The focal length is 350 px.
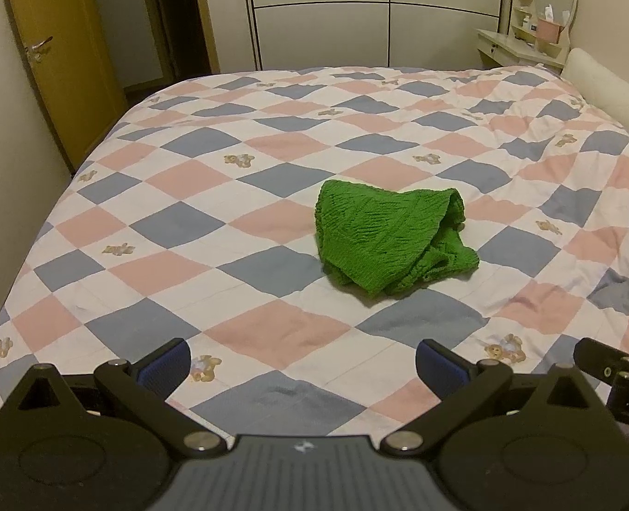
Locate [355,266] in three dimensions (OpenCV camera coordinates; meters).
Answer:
(0.066, 0.017, 0.556)

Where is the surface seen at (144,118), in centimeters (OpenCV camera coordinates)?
(-63.2, -51.7, 111.3)

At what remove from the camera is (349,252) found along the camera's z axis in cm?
57.0

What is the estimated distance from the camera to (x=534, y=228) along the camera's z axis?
0.646 metres

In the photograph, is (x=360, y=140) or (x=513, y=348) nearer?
(x=513, y=348)

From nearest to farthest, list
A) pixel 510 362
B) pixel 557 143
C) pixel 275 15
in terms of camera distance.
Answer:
pixel 510 362 → pixel 557 143 → pixel 275 15

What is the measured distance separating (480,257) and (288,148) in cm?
55.5

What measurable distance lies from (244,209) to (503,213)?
58.4 cm

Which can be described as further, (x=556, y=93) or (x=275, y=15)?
(x=275, y=15)

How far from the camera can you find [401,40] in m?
1.959

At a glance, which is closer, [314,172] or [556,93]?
[314,172]

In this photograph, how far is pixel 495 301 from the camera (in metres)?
0.548

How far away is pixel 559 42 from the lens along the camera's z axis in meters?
1.301

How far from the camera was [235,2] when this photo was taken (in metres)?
1.730

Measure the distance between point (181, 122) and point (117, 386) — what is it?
112.2 centimetres

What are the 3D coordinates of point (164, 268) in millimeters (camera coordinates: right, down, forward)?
(-294, 25, 638)

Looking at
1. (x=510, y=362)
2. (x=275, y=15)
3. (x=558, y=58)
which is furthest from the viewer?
(x=275, y=15)

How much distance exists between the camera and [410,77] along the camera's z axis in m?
1.237

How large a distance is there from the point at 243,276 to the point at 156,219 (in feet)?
0.946

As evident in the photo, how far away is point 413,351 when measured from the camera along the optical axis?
0.491 meters

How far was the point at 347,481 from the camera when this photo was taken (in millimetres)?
50

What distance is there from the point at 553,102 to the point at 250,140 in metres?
1.042

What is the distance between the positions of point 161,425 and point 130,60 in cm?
392.7
